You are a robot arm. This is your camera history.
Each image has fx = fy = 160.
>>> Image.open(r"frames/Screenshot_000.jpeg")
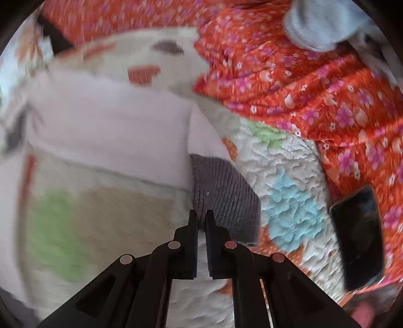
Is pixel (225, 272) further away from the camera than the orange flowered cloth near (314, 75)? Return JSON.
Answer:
{"value": false}
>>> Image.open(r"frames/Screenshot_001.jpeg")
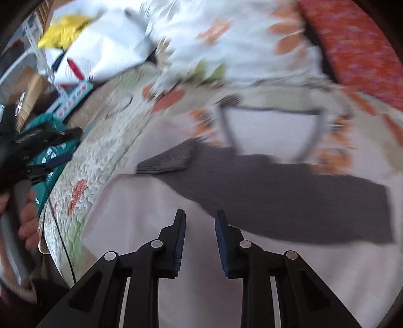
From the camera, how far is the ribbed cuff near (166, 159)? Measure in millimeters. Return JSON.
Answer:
{"value_mm": 208}
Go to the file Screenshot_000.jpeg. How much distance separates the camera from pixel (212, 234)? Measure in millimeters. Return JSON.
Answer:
{"value_mm": 88}
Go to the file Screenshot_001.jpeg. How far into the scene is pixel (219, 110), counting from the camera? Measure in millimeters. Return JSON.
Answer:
{"value_mm": 249}
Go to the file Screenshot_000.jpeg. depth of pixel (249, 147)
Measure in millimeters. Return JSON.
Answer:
{"value_mm": 174}
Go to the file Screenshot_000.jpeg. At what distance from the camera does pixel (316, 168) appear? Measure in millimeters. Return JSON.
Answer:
{"value_mm": 173}
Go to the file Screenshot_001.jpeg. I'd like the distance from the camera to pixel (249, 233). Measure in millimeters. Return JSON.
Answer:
{"value_mm": 133}
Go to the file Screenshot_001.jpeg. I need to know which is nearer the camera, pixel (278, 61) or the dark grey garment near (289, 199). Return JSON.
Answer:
{"value": "dark grey garment near (289, 199)"}
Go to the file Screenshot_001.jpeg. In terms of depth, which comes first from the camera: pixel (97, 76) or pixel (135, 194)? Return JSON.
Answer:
{"value": "pixel (135, 194)"}
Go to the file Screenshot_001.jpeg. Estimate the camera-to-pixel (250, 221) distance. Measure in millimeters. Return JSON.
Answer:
{"value_mm": 139}
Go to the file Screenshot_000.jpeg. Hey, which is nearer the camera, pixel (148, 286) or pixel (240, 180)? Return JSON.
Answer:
{"value": "pixel (148, 286)"}
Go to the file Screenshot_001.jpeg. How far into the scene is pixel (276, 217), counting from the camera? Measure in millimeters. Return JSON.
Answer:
{"value_mm": 132}
